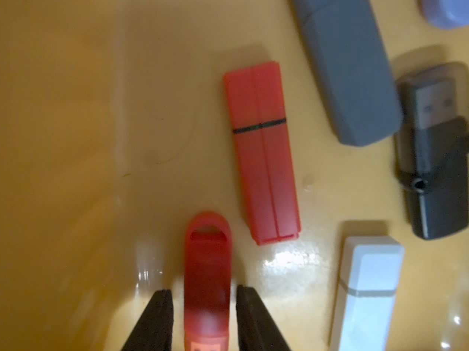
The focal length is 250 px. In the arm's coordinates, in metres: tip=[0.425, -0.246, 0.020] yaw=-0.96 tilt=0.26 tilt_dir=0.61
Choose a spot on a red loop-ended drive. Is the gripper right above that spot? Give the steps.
Red loop-ended drive: at (205, 280)
Spot straight below the gripper: (200, 298)
Offset right in the image ~ 0.002 m
Offset up in the image ~ 0.008 m
Image right, in the arm's axes = (cos(yaw), sin(yaw)) = (cos(-0.96), sin(-0.96)) = (0.574, -0.819)
Image up, in the arm's axes = (-sin(yaw), cos(yaw)) = (0.819, 0.574)
Move = offset right * image right + offset up * image up = 0.002 * (0.574, -0.819) + 0.008 * (0.819, 0.574) = (0.008, 0.003) m
New position = tip + move = (0.425, -0.246) + (0.008, 0.003) = (0.433, -0.243) m
Distance to move = sqrt(0.008**2 + 0.003**2) = 0.009 m
Lined up (within 0.02 m)? 0.009 < 0.02, so yes
